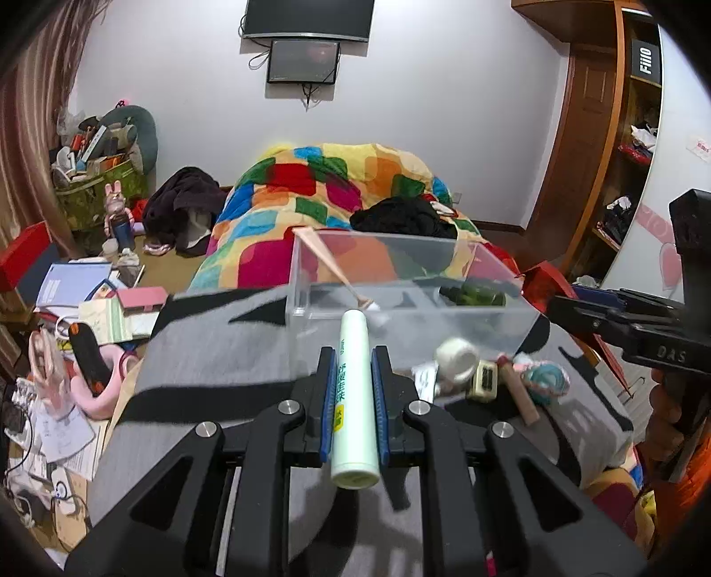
Which is farther away in this picture, the spot at pixel (273, 85) or the spot at pixel (191, 211)?
the spot at pixel (273, 85)
The spot at pixel (284, 69) or the spot at pixel (213, 152), farther from camera?
the spot at pixel (213, 152)
Depth estimate for the spot at pixel (355, 57), please.
1.22 meters
The spot at pixel (323, 109) is how far from the camera?
1.42 meters
I want to know how far the spot at pixel (225, 95) is from the camera.
1.20 meters
What's the straight distance from the spot at pixel (355, 57) over to the spot at pixel (191, 211)?
1.33 meters
I need the actual distance from the spot at pixel (273, 85) to the spot at pixel (213, 152), not the on-screen one.
0.56 meters
